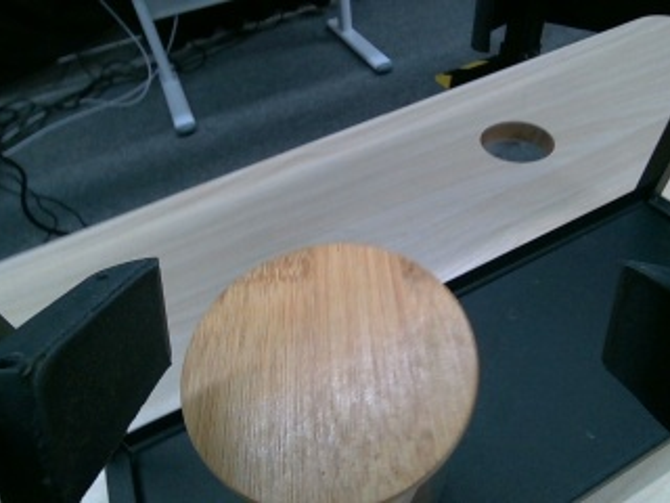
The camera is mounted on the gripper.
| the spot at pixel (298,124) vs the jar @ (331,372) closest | jar @ (331,372) |
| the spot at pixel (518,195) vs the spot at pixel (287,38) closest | spot at pixel (518,195) |
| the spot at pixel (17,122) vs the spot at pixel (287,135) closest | spot at pixel (287,135) |
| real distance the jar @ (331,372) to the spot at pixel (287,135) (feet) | 4.7 |
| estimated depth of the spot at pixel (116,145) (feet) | 5.0 |
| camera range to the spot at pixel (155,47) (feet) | 5.3 |
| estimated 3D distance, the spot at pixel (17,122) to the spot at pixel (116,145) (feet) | 1.6 |
